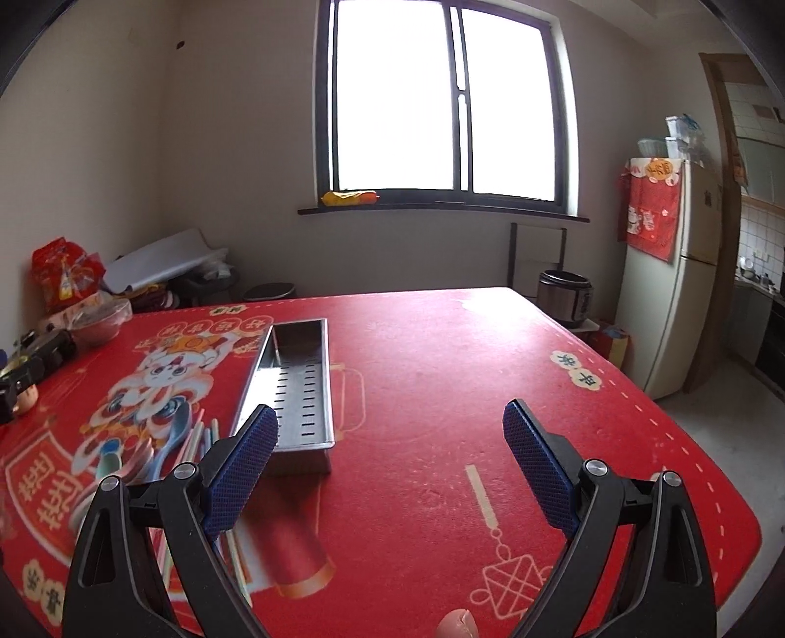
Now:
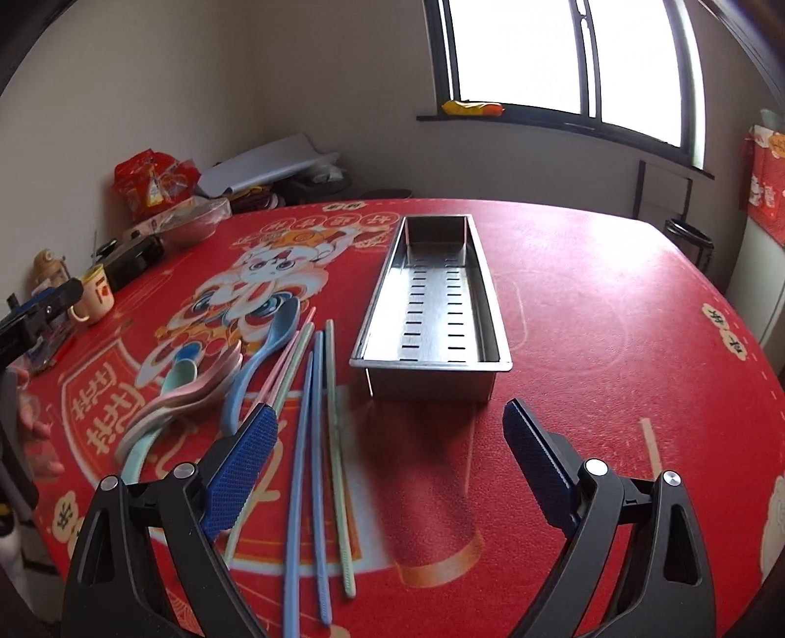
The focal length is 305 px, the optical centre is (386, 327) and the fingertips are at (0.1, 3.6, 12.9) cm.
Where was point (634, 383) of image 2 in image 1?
[460, 439]
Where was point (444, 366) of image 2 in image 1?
[295, 448]
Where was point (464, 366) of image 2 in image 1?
[310, 446]
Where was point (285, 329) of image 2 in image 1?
[183, 427]
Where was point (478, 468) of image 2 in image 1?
[325, 516]
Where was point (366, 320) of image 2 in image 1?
[235, 420]
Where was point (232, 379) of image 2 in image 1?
[148, 467]
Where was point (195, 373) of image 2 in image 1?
[120, 463]
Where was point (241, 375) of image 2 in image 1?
[154, 465]
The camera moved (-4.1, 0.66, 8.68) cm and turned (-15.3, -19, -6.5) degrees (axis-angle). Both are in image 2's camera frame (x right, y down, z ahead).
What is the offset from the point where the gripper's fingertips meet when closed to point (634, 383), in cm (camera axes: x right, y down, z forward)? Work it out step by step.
Same point in image 1: (460, 439)
Lens distortion: too large to triangulate
Estimated depth ≈ 18.1 cm
Right of the camera ≈ 20.0 cm
Down from the camera ≈ 4.5 cm
Offset = (right, down, depth) - fingertips = (20.0, 4.5, 18.1) - (0.1, 3.6, 12.9) = (19.9, 0.9, 5.2) cm
Would the fingertips close on that exact spot? no
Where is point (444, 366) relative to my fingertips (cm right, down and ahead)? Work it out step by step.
Same point in image 1: (295, 448)
Lens distortion: too large to triangulate
Estimated depth ≈ 17.3 cm
Right of the camera = (x - centre x) · depth / focal length = (444 - 386) · 17.3 / 305 = 3.3 cm
Down from the camera = (y - centre y) · depth / focal length = (366 - 327) · 17.3 / 305 = 2.2 cm
Offset = (right, down, depth) - fingertips = (3.3, 2.2, 17.3) - (0.1, 3.6, 12.9) = (3.2, -1.4, 4.4) cm
Would the fingertips close on that exact spot? no
